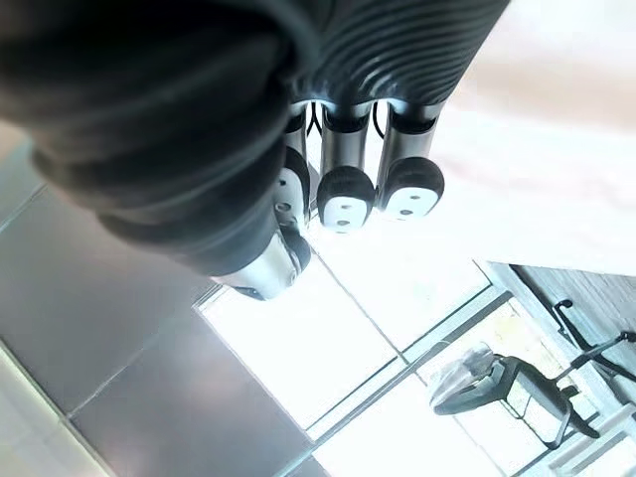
### Which of these is closer to the viewer: pixel (561,151) or pixel (181,318)?
pixel (561,151)

### Which of these is closer to the viewer: pixel (205,231) or pixel (150,376)?
pixel (205,231)

### Which of these is closer to the viewer: pixel (551,166) or pixel (109,327)?
pixel (551,166)

